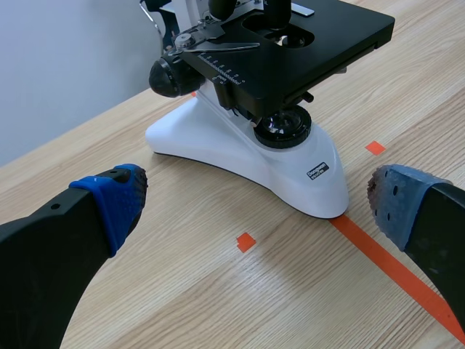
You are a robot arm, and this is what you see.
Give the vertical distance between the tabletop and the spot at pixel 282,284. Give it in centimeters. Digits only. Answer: 0.0
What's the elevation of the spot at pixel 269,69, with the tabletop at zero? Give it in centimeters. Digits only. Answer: 18.5
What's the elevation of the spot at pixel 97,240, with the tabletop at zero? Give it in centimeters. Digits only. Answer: 23.3
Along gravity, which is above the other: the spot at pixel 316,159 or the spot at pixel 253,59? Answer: spot at pixel 253,59
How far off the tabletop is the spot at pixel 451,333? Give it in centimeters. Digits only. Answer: 0.0
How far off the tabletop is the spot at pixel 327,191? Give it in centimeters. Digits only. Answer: 4.4
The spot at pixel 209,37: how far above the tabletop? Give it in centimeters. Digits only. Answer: 18.9
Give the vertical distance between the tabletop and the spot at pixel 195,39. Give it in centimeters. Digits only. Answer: 18.8
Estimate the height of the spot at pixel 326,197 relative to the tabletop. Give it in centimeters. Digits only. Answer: 3.9
